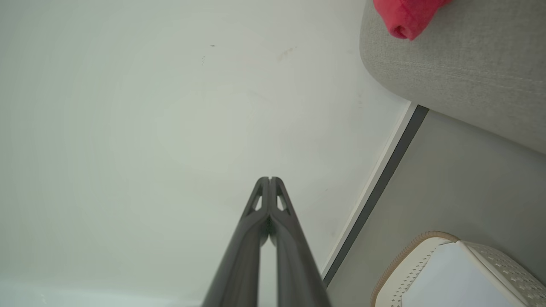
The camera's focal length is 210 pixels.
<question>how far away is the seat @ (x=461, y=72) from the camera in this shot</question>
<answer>0.182 m</answer>
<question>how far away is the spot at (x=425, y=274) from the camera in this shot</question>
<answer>0.409 m</answer>
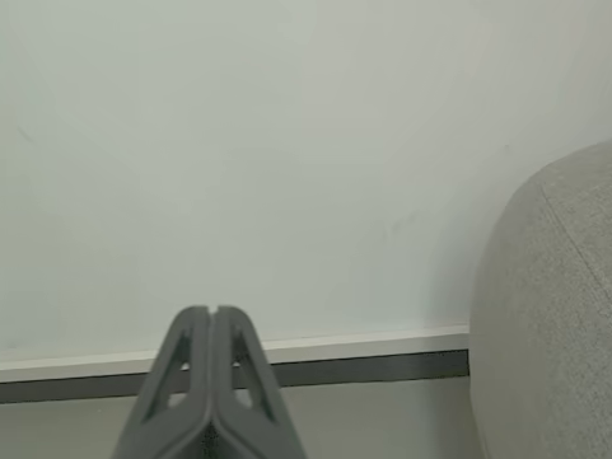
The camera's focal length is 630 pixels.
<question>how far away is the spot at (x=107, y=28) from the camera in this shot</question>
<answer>0.557 m</answer>
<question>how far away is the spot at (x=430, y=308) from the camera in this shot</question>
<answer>0.701 m</answer>
